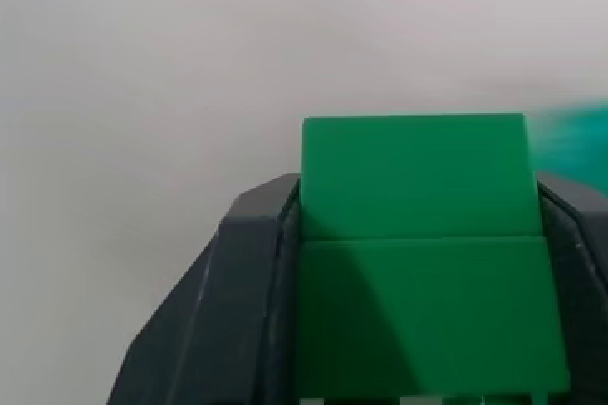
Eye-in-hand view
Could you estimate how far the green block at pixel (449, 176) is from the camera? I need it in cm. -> Roughly 8.5 centimetres
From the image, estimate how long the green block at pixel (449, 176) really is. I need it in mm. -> Roughly 30 millimetres
